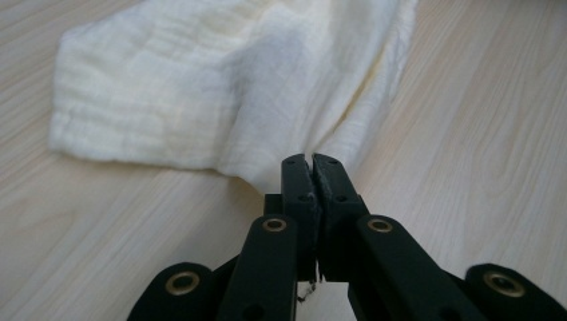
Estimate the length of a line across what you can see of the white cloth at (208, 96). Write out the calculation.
Real size ≈ 17.3 cm
Edges: (54, 96), (391, 96)
Size in pixels = 391 - 54 = 337 px
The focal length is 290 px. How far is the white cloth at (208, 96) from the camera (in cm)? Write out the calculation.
Distance from the camera = focal length · real size / size in pixels = 290 · 17.3 / 337 = 14.9 cm
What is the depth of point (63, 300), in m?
0.12
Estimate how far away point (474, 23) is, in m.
0.22
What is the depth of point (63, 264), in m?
0.12
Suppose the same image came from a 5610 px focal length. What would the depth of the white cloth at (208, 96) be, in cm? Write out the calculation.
Distance from the camera = focal length · real size / size in pixels = 5610 · 17.3 / 337 = 288.0 cm
